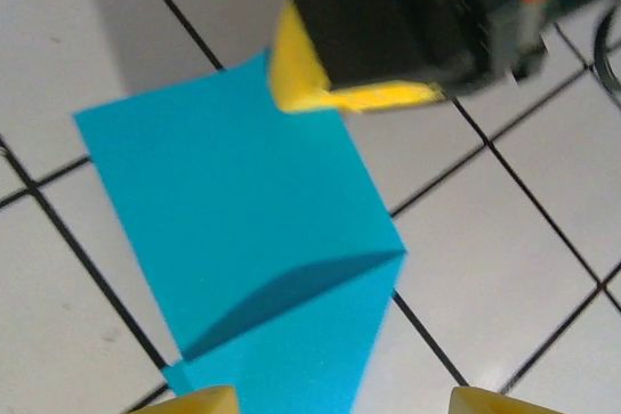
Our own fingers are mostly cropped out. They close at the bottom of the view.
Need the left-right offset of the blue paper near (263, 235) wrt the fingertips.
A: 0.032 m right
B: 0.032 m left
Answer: B: 0.032 m left
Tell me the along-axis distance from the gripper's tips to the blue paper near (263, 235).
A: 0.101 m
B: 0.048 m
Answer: A: 0.101 m
